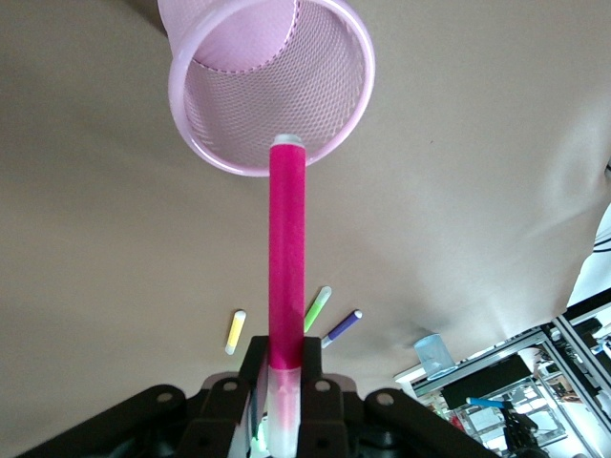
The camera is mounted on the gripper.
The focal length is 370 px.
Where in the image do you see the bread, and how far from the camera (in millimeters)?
I can't spot any bread.

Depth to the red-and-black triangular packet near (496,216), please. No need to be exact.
I don't see the red-and-black triangular packet anywhere in the frame.

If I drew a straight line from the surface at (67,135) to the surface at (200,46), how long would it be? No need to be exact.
About 109mm apart.

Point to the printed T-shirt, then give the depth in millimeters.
This photo doesn't show any printed T-shirt.

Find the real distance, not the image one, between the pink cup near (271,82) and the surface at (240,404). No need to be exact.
My estimate is 183mm.

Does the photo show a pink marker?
yes

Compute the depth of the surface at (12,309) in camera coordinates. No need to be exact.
Depth: 359mm.

